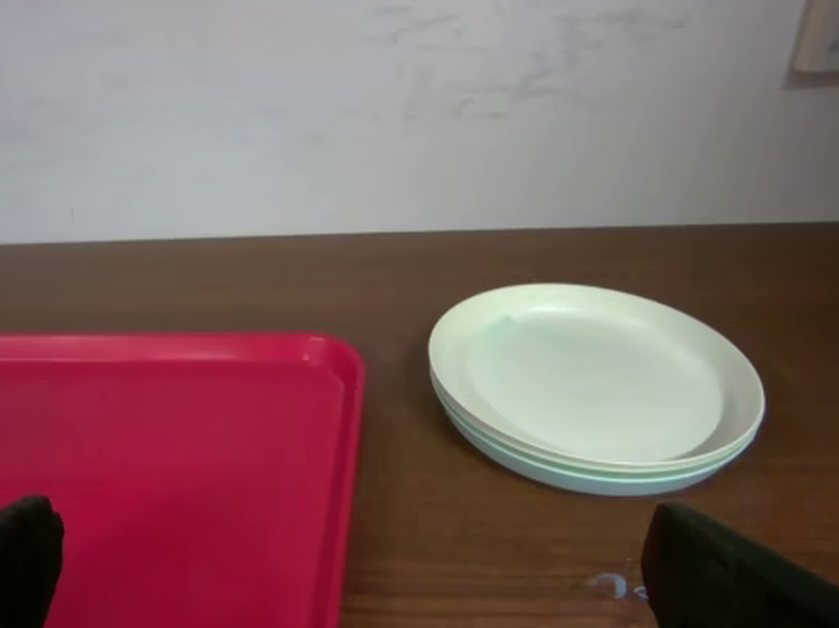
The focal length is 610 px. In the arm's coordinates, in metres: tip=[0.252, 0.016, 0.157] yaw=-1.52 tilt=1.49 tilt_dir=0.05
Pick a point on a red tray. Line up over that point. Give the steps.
Red tray: at (180, 436)
Where the gripper would land: below the picture
Error right in the picture: about -0.113 m
Error up in the picture: about 0.216 m
Picture right, in the arm's axes = (cos(yaw), sin(yaw)) = (cos(-1.52), sin(-1.52)) = (0.051, -0.999)
Picture up, in the arm's axes = (-sin(yaw), cos(yaw)) = (0.999, 0.051)
Move = error right * picture right + error up * picture up = -0.113 * (0.051, -0.999) + 0.216 * (0.999, 0.051) = (0.210, 0.124) m
New position = tip + move = (0.252, 0.016) + (0.210, 0.124) = (0.462, 0.140) m
Distance to move = sqrt(0.210^2 + 0.124^2) = 0.244 m
Lined up before the move (within 0.02 m)? 0.244 >= 0.02, so no
